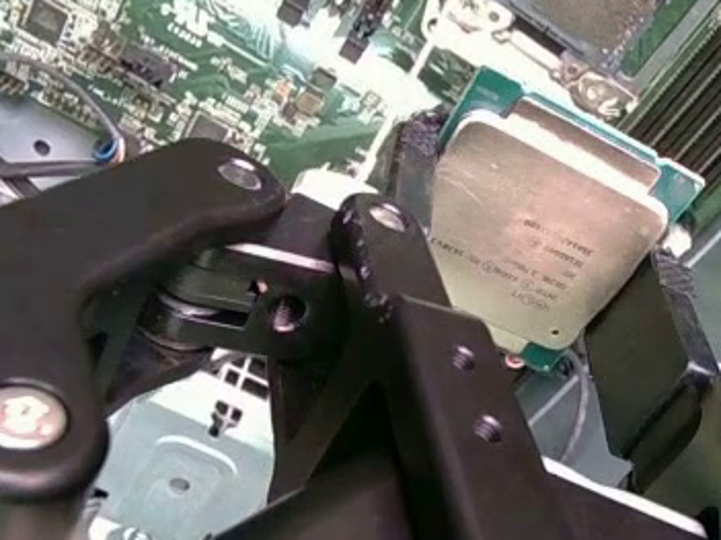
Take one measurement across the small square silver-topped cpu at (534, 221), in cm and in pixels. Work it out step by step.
Physical span ≈ 4.3 cm
Opposite edges: (437, 162), (627, 277)
Span in pixels = √((627 - 437)² + (277 - 162)²) = 222 px
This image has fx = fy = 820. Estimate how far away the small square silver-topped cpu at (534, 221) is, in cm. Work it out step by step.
Distance = focal length · physical span / span in pixels = 820 · 4.3 / 222 = 15.9 cm
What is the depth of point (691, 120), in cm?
26.5
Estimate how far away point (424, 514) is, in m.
0.072
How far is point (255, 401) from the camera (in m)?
0.245
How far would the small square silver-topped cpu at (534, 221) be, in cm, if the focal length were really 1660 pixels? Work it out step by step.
Distance = focal length · physical span / span in pixels = 1660 · 4.3 / 222 = 32.2 cm
